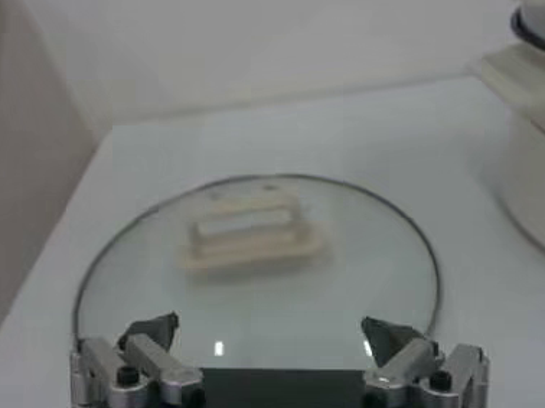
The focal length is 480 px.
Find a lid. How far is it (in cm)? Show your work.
Location: (268, 261)
Opposite edges: (88, 272), (437, 272)
Apparent span = 437 − 88 = 349 px
Physical span ≈ 28.3 cm
Distance = focal length × physical span ÷ apparent span = 480 × 28.3 ÷ 349 = 38.9 cm
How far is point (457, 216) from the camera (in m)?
0.40
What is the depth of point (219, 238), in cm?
36.1
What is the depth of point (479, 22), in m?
0.60
